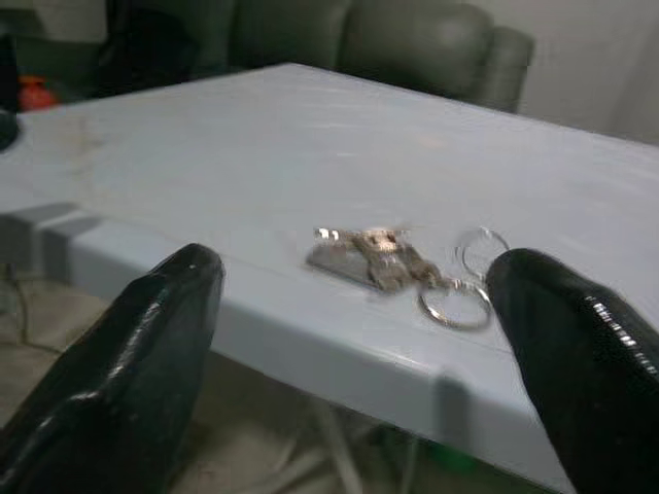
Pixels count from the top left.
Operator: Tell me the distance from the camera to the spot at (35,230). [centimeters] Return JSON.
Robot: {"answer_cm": 26.8}
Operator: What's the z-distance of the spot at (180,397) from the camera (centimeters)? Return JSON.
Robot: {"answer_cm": 7.4}
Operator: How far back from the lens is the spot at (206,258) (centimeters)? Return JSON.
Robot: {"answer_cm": 9.2}
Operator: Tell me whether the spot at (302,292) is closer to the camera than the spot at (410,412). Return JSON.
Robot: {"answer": false}
